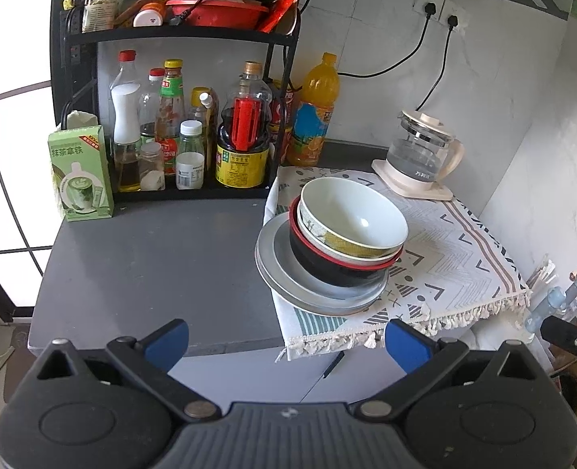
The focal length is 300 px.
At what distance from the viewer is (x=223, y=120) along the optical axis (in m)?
0.500

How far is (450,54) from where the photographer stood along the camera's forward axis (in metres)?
0.652

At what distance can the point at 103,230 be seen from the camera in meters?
0.440

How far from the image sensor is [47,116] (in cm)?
50.6

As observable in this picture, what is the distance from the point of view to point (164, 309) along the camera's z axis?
0.364 m

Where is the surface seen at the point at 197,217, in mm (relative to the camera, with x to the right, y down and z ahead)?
(-159, -31, 512)

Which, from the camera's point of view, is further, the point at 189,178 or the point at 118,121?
the point at 189,178

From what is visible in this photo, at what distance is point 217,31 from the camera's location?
1.227ft

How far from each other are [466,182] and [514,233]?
0.347m

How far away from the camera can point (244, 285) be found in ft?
1.391

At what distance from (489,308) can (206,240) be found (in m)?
0.577

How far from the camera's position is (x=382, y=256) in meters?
0.351

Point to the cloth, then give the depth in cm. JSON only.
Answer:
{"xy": [452, 255], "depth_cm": 58.0}

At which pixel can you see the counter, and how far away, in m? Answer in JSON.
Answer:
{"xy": [151, 271], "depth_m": 0.404}

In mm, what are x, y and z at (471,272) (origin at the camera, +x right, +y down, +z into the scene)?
(390, 77, 551)

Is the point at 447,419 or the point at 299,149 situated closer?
the point at 447,419

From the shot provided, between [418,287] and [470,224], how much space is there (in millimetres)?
360

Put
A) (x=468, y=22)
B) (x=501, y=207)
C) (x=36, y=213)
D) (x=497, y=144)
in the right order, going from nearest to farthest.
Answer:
(x=468, y=22)
(x=36, y=213)
(x=497, y=144)
(x=501, y=207)

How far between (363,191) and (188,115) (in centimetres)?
33.9
